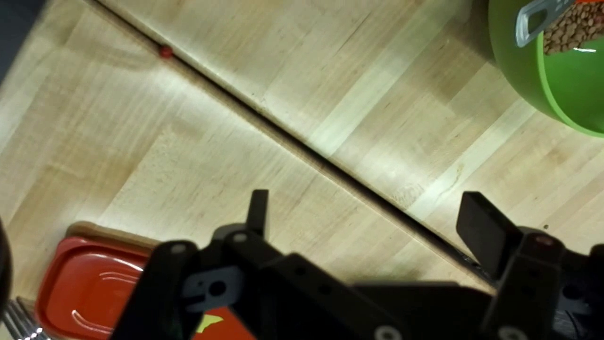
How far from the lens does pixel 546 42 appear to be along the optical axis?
0.904ft

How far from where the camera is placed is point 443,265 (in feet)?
1.261

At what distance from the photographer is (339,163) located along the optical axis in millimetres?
300

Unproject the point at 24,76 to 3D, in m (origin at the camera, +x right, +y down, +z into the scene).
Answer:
(-0.182, -0.061, 0.227)

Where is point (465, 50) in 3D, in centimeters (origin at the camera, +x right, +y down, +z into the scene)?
(12.9, -9.5, 27.5)

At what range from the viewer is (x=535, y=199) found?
36.7cm

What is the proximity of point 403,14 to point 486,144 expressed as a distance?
148 millimetres

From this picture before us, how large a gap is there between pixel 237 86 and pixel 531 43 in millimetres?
186

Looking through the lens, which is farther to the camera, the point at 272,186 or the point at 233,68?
the point at 272,186

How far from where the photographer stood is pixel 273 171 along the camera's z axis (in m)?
0.291

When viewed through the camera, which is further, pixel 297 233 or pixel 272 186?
pixel 297 233

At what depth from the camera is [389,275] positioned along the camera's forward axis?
0.375m

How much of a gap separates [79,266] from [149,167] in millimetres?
105

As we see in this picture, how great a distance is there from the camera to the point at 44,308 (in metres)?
0.302

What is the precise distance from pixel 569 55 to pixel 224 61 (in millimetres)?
281

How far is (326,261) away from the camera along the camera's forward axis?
0.348m

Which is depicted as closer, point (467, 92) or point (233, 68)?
point (233, 68)
